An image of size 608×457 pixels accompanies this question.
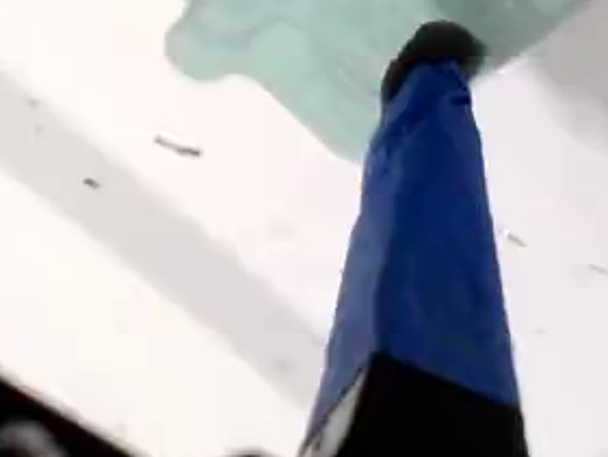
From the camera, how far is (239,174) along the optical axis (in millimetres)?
222

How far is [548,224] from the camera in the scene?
20.7cm

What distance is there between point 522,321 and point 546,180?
52 mm

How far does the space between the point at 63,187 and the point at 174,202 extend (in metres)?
0.027

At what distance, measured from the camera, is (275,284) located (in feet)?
0.834

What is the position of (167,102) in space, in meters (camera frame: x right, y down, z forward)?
(-0.027, -0.025, 0.210)

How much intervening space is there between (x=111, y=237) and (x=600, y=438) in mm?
132

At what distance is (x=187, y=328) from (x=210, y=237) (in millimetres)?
47

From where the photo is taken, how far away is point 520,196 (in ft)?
0.662

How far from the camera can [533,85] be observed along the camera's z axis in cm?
17.6

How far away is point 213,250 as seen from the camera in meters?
0.249

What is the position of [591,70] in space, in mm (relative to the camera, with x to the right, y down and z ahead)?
(47, -26, 169)

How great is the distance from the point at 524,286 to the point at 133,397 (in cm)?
14.6

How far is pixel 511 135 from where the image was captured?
188mm

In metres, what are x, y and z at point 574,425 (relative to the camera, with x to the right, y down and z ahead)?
(0.068, 0.049, 0.269)

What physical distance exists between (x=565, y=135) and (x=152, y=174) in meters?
0.092

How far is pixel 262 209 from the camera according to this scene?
230mm

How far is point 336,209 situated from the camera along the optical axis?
222mm
